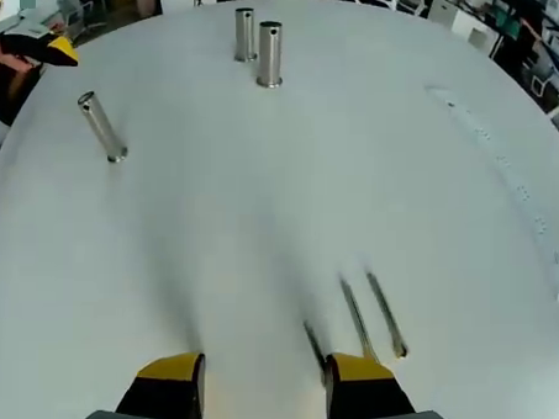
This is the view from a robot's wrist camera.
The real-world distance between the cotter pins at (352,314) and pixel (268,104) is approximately 7.2in.
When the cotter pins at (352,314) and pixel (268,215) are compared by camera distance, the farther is pixel (268,215).
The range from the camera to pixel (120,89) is 9.4in.
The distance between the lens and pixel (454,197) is 7.2in.
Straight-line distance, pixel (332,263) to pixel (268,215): 1.9in.
